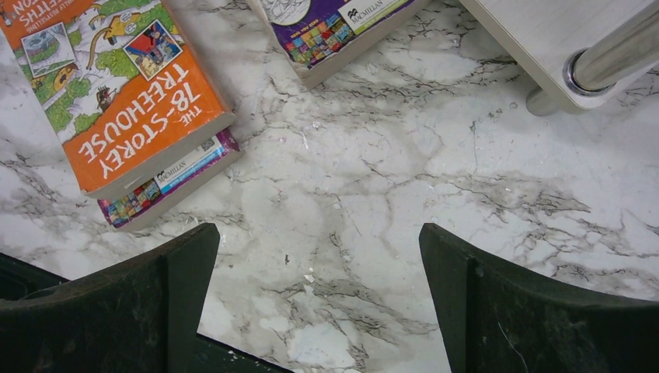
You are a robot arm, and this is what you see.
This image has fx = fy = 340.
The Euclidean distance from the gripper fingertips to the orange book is 22 centimeters.
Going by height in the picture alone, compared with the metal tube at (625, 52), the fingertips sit lower.
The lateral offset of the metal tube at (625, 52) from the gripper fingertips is 15 centimeters right.
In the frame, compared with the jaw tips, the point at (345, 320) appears lower.
